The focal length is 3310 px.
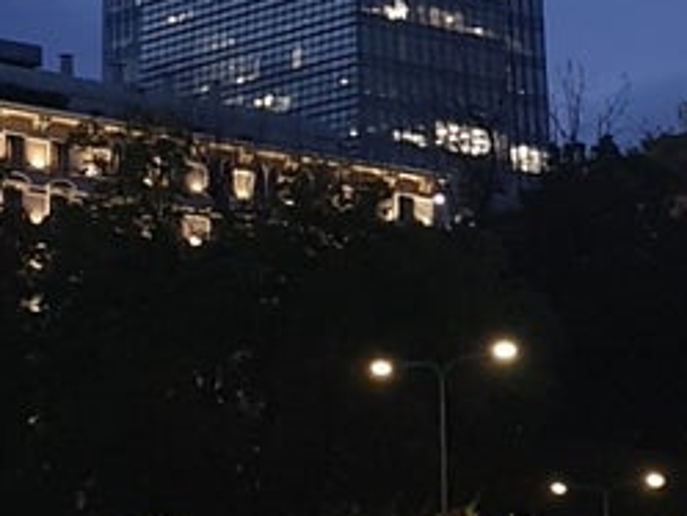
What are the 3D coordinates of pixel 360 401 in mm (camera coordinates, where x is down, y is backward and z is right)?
(2749, -63425, 318)

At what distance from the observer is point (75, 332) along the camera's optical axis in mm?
63899

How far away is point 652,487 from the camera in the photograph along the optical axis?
6872 cm

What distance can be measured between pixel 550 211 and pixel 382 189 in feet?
38.9

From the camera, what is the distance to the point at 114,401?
62.3 meters

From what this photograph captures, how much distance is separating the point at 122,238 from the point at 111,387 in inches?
162

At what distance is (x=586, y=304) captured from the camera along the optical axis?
252 ft

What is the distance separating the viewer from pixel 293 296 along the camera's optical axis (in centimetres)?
6554

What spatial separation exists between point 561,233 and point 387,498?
56.0ft

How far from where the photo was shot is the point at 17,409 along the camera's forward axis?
212ft

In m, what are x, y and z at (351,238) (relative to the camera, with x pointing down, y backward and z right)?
(-0.38, -65.88, 0.17)

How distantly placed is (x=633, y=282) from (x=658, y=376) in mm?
2330

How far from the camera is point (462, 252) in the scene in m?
67.0

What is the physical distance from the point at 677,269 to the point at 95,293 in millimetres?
16990

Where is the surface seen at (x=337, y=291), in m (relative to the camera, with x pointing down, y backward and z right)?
(0.65, -65.21, -0.11)

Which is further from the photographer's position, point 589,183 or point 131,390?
point 589,183

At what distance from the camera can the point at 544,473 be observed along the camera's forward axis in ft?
224

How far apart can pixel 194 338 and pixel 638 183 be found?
62.9 feet

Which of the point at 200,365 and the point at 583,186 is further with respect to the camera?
the point at 583,186

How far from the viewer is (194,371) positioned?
63.9 meters
